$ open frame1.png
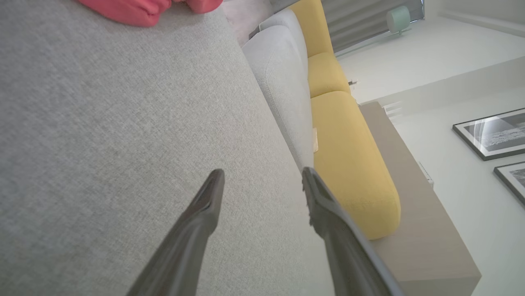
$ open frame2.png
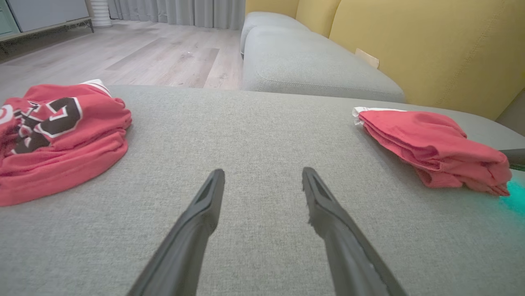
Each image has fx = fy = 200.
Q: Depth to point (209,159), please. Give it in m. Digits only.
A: 0.24
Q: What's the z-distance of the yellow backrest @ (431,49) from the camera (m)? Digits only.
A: 0.65
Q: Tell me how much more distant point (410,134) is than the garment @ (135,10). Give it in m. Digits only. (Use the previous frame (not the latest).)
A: 1.60
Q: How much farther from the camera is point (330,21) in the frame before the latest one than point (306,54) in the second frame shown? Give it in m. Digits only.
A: 2.39
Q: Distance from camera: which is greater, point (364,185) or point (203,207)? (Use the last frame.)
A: point (364,185)
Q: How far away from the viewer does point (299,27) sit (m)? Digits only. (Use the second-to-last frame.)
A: 2.23
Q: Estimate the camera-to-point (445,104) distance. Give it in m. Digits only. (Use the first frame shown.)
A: 1.78
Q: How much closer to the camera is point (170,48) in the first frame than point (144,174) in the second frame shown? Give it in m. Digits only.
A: 0.03
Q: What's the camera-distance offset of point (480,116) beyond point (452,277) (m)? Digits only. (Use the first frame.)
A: 0.82
